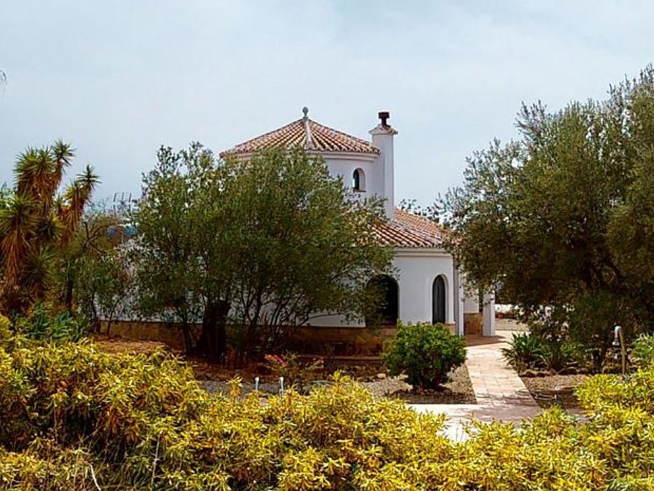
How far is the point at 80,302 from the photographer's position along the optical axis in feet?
82.4

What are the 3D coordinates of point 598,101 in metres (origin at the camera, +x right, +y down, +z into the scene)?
(5.31, -2.81, 17.50)

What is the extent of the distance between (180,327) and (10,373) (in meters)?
20.5

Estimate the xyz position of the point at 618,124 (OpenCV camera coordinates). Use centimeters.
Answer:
(548, -227, 1682)

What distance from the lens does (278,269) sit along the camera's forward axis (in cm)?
2242

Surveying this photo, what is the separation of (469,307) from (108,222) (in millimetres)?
16555

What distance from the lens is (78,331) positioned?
58.8ft

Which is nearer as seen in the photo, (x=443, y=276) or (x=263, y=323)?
(x=263, y=323)

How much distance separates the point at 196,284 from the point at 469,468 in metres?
19.1

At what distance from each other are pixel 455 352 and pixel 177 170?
29.4 feet

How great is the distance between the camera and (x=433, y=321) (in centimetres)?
2932

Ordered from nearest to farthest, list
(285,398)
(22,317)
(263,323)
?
(285,398)
(22,317)
(263,323)

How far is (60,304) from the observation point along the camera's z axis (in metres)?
25.4

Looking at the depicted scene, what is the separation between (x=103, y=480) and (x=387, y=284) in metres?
23.9

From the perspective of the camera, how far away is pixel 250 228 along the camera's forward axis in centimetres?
2225

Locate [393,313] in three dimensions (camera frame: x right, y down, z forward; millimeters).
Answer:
(2076, 2113, 27943)

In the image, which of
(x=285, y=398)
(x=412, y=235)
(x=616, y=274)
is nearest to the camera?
(x=285, y=398)

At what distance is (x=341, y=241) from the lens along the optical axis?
22.9 m

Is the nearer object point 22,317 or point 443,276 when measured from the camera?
point 22,317

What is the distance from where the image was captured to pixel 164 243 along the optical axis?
22.8 meters

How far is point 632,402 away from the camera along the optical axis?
13.9 ft

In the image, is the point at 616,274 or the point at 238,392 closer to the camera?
the point at 238,392

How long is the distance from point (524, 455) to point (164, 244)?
19870 mm
